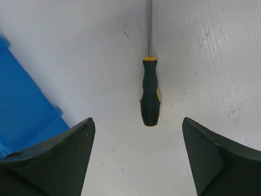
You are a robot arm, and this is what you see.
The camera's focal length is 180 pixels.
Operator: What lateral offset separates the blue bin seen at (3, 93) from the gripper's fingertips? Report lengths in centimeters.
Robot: 18.8 centimeters to the left
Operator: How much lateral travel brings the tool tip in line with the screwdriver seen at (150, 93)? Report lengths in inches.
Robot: 0.6 inches to the right
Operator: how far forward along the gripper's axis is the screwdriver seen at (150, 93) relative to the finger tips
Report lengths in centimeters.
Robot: 8.3 centimeters
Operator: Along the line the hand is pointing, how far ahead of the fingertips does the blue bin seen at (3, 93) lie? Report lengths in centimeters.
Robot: 7.8 centimeters
